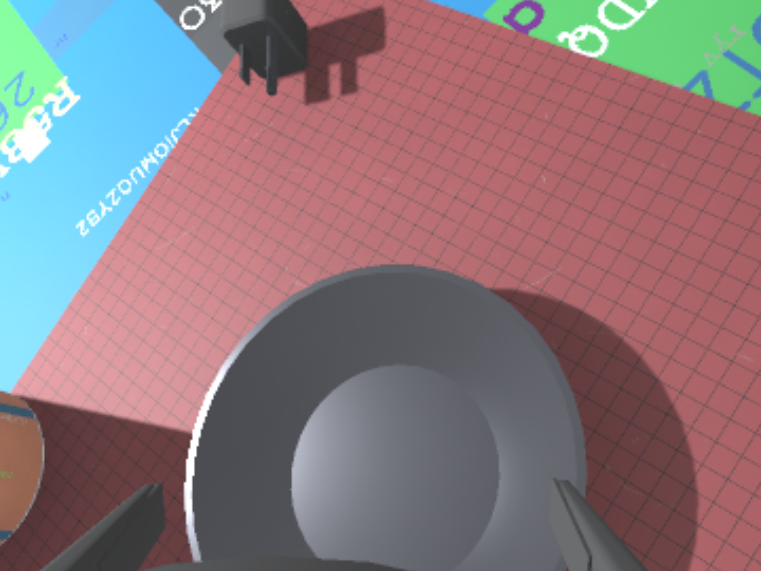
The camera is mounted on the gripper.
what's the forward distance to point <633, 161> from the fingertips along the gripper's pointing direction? approx. 133 mm
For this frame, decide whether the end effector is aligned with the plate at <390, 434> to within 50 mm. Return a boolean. true
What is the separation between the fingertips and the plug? approx. 229 mm
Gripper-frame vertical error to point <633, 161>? 67 mm up
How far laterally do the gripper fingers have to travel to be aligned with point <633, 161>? 93 mm to the right
